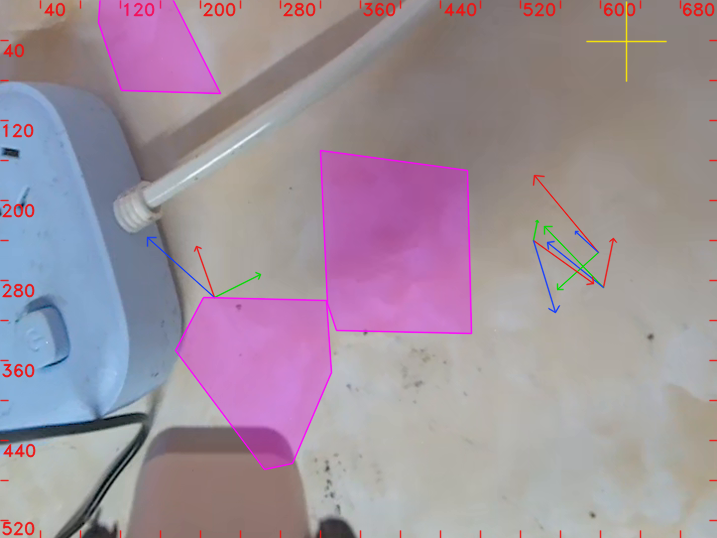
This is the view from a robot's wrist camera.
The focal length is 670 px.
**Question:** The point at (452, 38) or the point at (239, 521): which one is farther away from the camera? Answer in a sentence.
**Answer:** The point at (452, 38), it's more distant.

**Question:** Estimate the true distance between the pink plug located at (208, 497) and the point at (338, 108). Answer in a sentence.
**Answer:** It comes to 4.4 inches.

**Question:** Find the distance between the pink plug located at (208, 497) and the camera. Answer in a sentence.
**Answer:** That's 3.6 inches.

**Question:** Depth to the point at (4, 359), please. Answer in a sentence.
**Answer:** Its depth is about 7.5 inches.

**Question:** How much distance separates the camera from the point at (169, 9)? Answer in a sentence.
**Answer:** It's about 7.5 inches away.

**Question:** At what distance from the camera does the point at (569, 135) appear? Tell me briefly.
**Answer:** Close to 6.4 inches.

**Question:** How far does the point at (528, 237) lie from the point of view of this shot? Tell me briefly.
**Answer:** Approximately 6.6 inches.

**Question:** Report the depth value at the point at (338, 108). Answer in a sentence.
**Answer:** The point at (338, 108) sits about 7.0 inches away.

